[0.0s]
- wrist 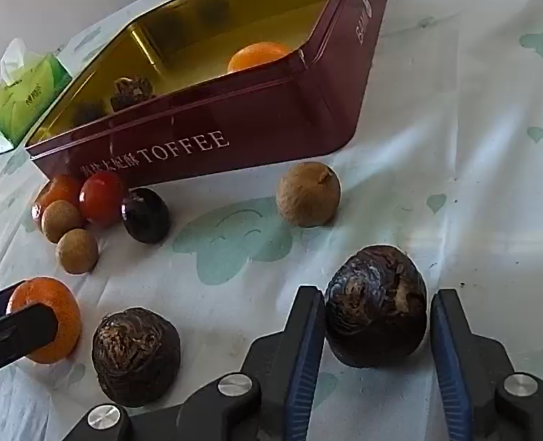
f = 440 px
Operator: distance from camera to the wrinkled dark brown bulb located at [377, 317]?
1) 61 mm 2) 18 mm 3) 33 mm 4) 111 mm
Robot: 4)
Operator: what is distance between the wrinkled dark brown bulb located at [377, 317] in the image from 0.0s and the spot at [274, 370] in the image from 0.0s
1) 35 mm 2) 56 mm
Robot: 1)
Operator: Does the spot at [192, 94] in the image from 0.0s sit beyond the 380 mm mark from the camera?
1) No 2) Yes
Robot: 1)
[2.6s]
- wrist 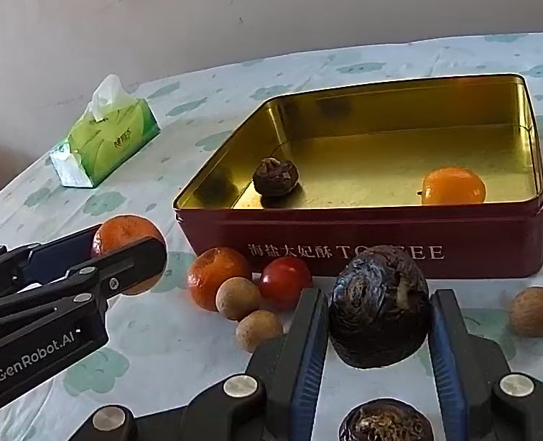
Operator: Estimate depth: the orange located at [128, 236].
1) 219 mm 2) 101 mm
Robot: 1)
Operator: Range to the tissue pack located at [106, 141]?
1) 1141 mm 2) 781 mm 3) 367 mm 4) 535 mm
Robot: 4)
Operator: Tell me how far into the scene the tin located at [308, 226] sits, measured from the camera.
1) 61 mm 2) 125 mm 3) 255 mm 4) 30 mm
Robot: 3)
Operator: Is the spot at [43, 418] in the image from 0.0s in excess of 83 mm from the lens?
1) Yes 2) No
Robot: 1)
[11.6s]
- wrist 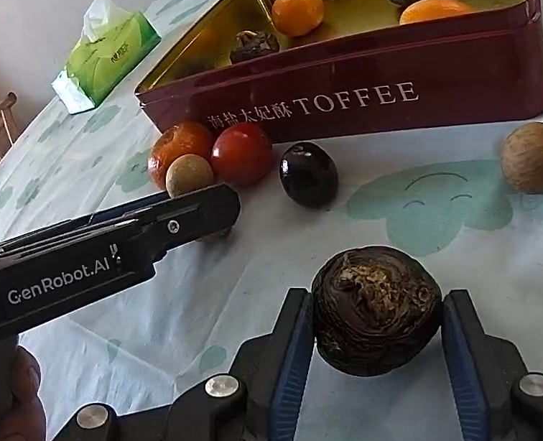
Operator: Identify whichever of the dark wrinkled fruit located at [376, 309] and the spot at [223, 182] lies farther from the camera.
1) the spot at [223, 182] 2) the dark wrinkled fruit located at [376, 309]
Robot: 1)
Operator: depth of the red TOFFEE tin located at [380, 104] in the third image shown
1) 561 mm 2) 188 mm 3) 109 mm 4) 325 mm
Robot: 2)
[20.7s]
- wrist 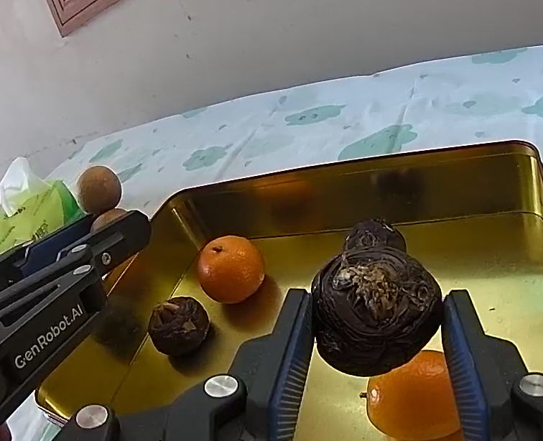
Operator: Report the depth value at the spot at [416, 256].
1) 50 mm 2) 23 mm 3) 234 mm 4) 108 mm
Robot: 3)
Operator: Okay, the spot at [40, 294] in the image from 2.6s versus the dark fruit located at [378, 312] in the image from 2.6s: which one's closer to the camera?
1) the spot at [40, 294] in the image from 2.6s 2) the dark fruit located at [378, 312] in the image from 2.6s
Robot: 2)
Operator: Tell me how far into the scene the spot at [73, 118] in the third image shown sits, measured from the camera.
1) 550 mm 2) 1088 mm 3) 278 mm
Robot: 1)
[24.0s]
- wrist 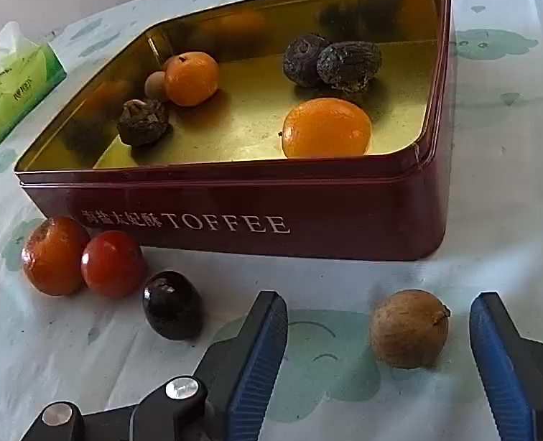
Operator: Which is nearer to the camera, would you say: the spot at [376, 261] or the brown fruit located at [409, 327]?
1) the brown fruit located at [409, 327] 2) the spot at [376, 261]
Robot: 1)
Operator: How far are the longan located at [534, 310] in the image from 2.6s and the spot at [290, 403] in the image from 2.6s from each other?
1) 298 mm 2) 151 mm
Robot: 2)
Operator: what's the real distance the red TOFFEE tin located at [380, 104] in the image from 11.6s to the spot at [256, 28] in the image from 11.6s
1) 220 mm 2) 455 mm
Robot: 1)
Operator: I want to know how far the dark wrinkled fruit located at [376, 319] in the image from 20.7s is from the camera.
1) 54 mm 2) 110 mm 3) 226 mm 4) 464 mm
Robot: 2)
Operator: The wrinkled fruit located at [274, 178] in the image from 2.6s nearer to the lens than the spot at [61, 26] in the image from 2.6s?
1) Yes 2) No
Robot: 1)
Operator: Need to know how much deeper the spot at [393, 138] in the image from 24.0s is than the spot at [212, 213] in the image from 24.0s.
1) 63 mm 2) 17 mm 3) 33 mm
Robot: 3)
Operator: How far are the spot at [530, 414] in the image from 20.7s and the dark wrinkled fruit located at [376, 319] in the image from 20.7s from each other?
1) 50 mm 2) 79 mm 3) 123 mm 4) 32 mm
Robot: 1)
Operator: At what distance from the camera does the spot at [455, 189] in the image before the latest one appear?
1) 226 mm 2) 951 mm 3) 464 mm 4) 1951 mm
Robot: 1)
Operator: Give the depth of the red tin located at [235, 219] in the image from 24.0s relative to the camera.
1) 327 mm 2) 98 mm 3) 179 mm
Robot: 3)
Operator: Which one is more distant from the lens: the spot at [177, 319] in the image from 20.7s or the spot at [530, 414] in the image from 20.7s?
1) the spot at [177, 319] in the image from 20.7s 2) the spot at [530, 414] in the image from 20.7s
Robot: 1)
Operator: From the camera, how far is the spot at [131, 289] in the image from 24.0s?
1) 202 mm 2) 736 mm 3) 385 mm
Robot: 1)
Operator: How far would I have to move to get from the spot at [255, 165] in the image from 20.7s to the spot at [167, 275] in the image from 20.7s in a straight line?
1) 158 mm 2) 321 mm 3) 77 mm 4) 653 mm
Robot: 1)
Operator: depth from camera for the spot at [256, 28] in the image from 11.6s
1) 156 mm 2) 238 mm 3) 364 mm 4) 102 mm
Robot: 3)
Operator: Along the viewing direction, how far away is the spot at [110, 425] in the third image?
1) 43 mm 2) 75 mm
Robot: 2)
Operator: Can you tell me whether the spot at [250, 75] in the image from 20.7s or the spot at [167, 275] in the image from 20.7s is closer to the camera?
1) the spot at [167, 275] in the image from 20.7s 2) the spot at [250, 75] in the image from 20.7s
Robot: 1)
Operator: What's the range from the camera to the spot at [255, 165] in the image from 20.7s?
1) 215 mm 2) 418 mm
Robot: 2)
